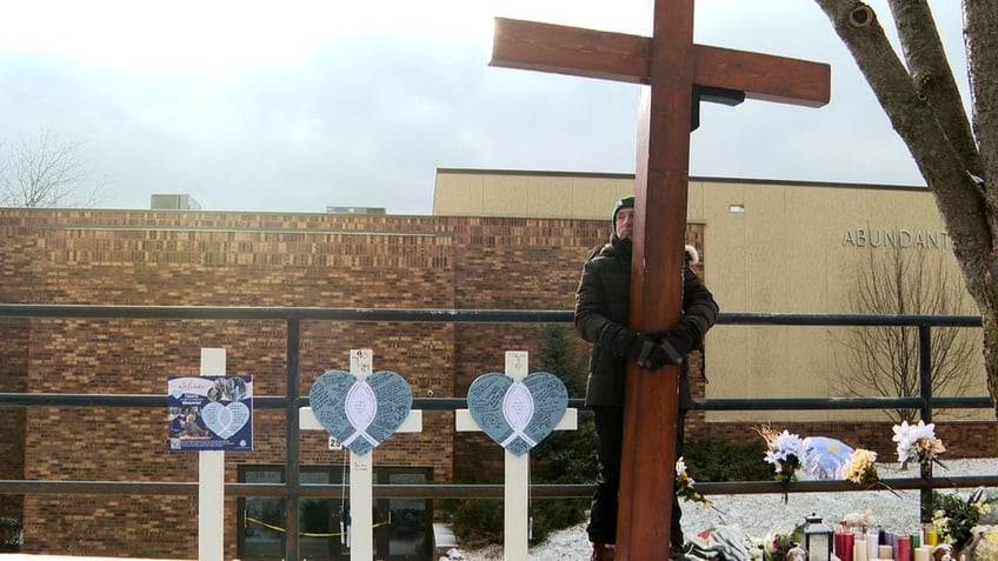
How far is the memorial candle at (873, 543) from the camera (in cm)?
378.3
